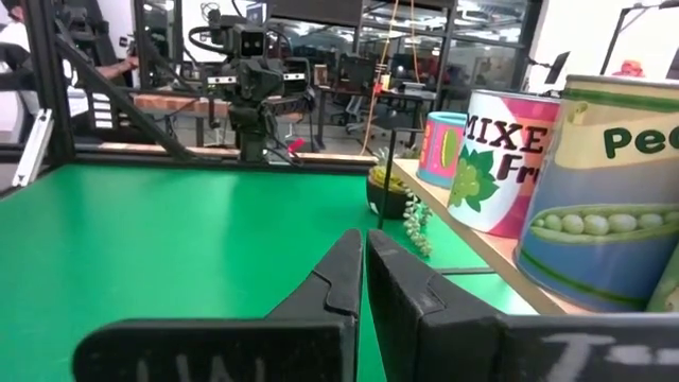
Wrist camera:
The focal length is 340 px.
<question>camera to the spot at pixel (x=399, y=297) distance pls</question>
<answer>0.071 meters</answer>
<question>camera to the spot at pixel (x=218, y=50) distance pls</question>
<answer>0.529 meters</answer>
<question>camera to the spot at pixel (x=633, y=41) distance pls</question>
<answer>3.473 meters</answer>
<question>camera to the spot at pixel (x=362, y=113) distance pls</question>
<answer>4.779 meters</answer>
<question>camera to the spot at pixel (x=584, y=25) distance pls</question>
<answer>3.949 meters</answer>
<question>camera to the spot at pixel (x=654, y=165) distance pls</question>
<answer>0.115 meters</answer>
